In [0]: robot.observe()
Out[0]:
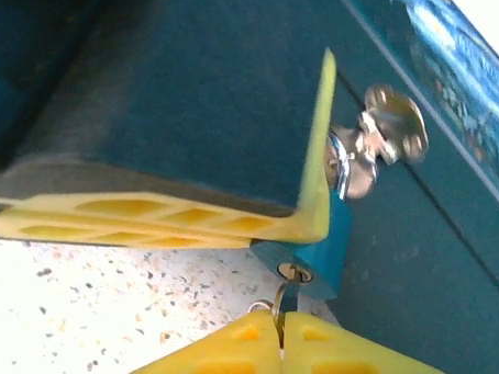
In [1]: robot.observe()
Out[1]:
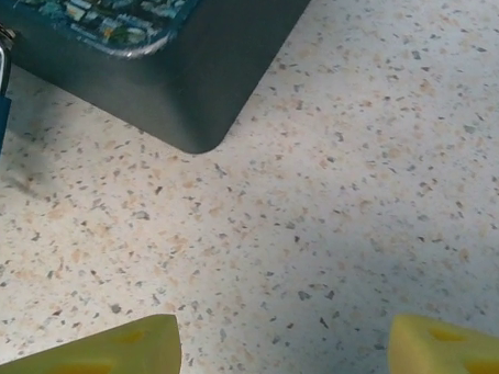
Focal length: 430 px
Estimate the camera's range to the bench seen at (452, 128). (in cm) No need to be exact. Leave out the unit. 17
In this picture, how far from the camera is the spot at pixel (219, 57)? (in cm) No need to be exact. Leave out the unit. 14
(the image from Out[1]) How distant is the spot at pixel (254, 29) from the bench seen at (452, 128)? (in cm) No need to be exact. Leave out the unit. 9
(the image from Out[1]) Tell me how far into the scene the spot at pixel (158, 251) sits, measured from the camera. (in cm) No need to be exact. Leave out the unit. 17
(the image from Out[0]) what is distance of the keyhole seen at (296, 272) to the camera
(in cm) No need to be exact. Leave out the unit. 10
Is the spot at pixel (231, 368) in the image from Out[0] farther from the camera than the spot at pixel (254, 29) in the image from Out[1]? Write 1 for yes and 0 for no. 0
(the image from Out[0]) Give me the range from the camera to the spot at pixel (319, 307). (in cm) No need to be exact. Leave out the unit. 19
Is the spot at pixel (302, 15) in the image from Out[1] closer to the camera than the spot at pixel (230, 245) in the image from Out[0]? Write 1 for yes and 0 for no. 0
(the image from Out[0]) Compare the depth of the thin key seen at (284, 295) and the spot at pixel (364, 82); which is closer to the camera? thin key seen at (284, 295)
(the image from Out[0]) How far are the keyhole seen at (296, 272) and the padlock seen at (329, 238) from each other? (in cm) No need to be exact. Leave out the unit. 1
